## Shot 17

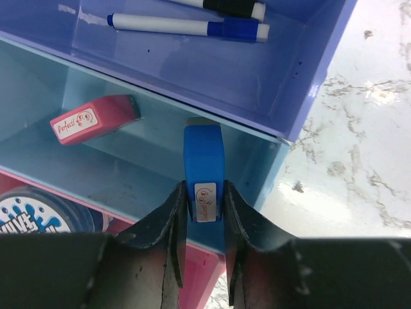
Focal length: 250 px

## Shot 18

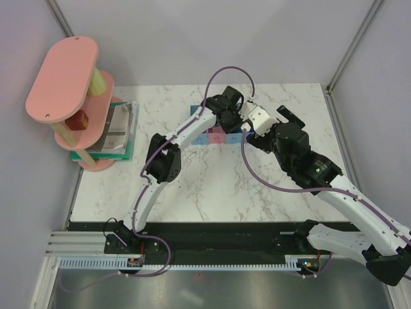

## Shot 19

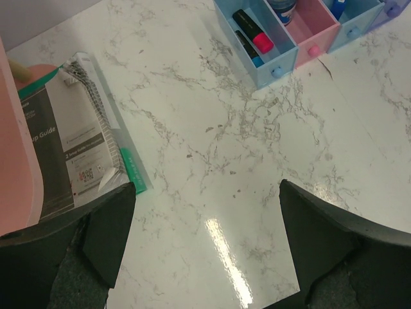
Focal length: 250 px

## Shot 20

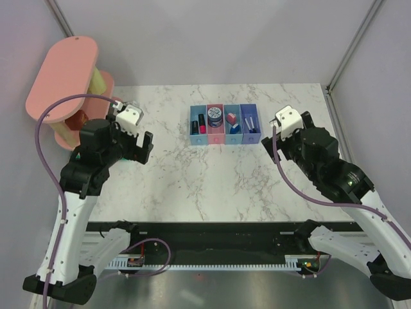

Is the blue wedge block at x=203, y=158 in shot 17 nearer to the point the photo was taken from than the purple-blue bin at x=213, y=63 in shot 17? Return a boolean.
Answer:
True
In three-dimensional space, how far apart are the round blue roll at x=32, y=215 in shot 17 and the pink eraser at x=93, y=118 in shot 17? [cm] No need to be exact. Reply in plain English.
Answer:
Estimated: 7 cm.
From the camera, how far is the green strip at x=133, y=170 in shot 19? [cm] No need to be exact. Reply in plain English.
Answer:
Looks like 44 cm.
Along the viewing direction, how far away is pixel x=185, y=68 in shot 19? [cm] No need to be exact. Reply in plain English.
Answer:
Around 50 cm.
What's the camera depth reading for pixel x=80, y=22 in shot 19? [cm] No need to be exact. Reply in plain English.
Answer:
It's 57 cm away.
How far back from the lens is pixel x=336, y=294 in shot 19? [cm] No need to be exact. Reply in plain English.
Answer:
Its depth is about 8 cm.
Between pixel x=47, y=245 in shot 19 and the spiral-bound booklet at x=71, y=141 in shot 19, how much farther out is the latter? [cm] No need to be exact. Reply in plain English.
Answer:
Around 38 cm, I think.
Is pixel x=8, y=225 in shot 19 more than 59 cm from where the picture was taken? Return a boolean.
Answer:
False
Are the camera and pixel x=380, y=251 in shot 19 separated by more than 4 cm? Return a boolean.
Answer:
True
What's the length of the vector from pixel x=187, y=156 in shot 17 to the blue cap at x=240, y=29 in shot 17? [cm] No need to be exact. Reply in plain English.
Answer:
Close to 10 cm.
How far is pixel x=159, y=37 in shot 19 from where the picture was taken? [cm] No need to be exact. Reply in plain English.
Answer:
Depth: 53 cm.
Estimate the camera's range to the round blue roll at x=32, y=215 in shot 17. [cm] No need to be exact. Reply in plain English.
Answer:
Somewhere near 15 cm.
